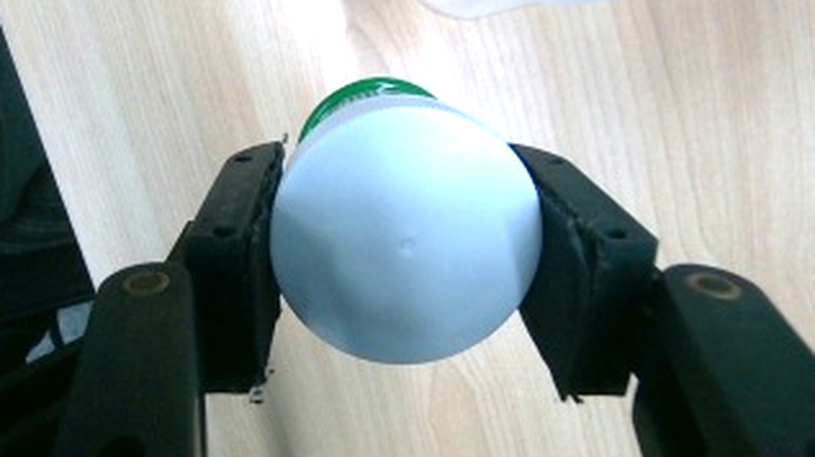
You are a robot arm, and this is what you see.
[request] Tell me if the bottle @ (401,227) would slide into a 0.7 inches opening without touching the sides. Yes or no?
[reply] no
